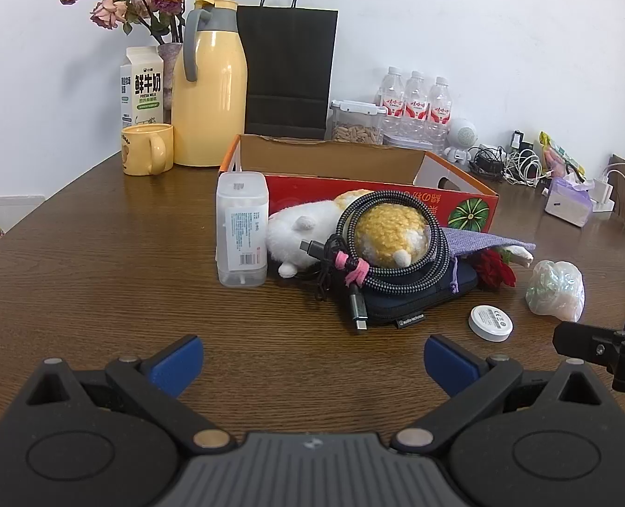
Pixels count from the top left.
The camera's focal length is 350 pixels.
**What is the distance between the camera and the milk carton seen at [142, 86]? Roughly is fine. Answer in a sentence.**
The milk carton seen at [142, 86] sits 23 inches from the camera.

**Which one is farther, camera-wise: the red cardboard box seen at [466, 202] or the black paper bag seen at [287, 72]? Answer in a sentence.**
Comparing the black paper bag seen at [287, 72] and the red cardboard box seen at [466, 202], the more distant object is the black paper bag.

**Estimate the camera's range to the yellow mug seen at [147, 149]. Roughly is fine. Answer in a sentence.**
From the viewpoint of this photo, the yellow mug seen at [147, 149] is 20 inches away.

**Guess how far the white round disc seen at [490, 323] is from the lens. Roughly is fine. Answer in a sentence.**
From the viewpoint of this photo, the white round disc seen at [490, 323] is 10 inches away.

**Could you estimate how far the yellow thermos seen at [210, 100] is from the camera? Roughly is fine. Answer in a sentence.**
From the viewpoint of this photo, the yellow thermos seen at [210, 100] is 21 inches away.

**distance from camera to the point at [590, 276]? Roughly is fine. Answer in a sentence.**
From the lens, the point at [590, 276] is about 15 inches away.

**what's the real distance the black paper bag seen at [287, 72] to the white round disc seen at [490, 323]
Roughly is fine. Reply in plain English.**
Straight-line distance, the black paper bag seen at [287, 72] to the white round disc seen at [490, 323]: 24 inches.

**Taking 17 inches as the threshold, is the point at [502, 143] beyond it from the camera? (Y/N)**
Y.

